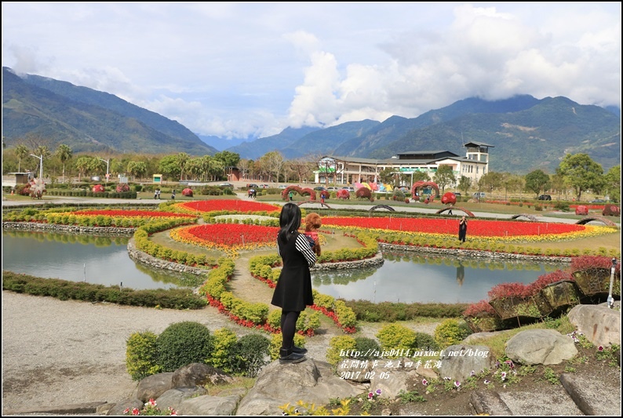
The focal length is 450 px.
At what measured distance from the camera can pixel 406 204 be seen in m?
57.3

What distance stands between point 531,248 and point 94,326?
2251cm

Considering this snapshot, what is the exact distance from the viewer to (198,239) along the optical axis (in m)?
24.4

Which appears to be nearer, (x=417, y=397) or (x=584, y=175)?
(x=417, y=397)

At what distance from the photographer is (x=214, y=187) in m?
68.2

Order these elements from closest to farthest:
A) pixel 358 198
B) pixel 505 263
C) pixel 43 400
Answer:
pixel 43 400, pixel 505 263, pixel 358 198

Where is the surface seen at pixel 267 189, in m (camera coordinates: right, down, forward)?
(-7.31, -3.23, 74.00)

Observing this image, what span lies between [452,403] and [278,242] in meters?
3.18

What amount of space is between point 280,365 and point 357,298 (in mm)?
10447

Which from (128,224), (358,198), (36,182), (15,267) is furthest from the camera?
(358,198)

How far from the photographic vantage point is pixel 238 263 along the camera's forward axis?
2031cm

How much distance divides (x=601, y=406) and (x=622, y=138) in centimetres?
302

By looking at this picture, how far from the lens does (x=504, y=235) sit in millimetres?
29406

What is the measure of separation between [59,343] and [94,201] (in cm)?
4215

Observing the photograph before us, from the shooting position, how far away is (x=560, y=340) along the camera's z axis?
255 inches

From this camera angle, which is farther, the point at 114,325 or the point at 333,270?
the point at 333,270

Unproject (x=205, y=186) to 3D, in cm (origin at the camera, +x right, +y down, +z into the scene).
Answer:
(-1678, -359, 7081)

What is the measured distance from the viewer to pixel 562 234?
30531 millimetres

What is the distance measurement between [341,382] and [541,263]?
72.0 feet

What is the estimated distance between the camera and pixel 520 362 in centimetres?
644

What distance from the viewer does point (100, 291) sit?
14.5m

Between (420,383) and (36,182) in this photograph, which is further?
(36,182)

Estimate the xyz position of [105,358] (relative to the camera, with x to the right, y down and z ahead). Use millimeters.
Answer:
(-4611, 3338, 10047)
